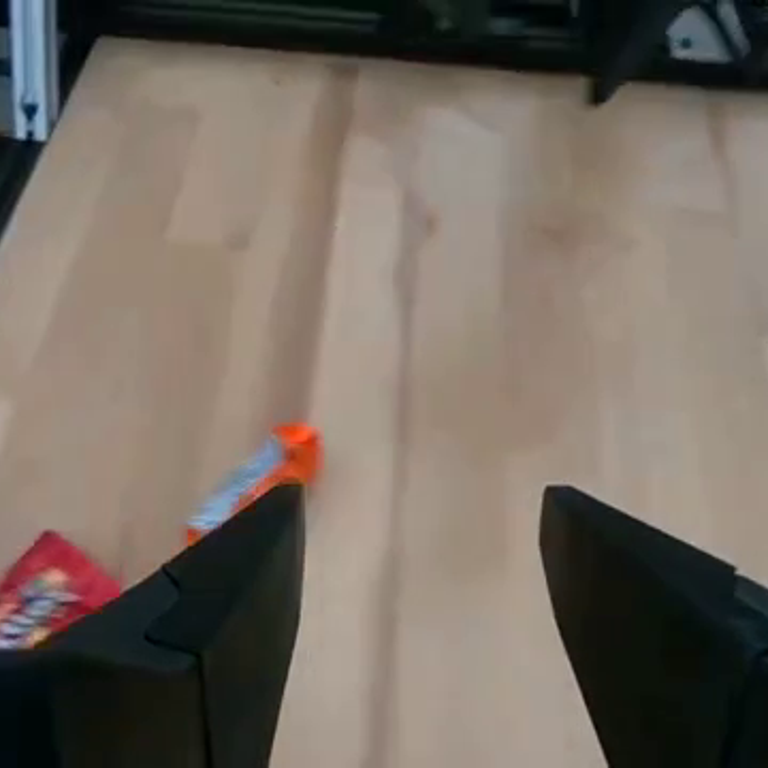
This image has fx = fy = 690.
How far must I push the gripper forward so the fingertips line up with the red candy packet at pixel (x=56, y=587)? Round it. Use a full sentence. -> Measured along the approach axis, the fingertips are short of the red candy packet at pixel (x=56, y=587) by 13 cm.
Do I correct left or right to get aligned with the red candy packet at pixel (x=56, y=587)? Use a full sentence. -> To line up with the red candy packet at pixel (x=56, y=587), the gripper must shift left.
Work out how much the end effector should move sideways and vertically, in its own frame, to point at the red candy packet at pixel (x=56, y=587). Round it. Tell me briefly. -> Shift 13 cm left and 12 cm down.
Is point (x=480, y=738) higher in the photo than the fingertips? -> No.
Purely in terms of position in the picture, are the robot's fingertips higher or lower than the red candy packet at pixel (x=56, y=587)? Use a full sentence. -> In the picture, the robot's fingertips appear higher than the red candy packet at pixel (x=56, y=587).
